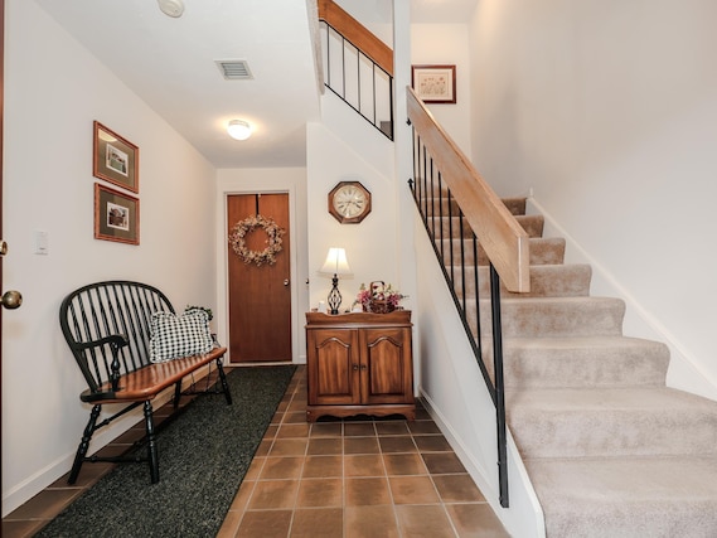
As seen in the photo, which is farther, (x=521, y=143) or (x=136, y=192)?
(x=521, y=143)

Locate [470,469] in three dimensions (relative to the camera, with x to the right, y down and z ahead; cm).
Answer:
(54, 98, 180)

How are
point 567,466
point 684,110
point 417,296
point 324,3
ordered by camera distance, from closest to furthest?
point 567,466, point 684,110, point 417,296, point 324,3

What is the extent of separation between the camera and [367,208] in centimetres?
341

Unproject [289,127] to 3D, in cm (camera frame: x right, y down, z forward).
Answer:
(-66, -132, 337)

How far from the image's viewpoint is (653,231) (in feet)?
6.11

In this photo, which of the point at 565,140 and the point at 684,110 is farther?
the point at 565,140

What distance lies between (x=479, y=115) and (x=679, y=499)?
379 cm

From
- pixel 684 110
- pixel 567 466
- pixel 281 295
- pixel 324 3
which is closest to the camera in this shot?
pixel 567 466

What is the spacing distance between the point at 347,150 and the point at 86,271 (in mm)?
2333

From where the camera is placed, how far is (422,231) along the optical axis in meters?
2.64

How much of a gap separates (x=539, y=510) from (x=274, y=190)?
3988 millimetres

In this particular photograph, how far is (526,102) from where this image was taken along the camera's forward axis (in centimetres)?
309

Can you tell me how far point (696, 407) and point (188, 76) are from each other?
127 inches

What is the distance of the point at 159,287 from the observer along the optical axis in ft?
9.73

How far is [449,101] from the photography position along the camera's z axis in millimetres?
4322

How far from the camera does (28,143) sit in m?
1.68

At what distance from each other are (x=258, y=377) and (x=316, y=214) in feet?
5.79

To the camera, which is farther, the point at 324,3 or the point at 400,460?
the point at 324,3

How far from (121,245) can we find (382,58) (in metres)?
2.93

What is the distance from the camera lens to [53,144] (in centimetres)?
183

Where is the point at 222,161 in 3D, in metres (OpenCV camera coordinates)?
(-1.60, -1.25, 4.17)

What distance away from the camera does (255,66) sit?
2366 mm
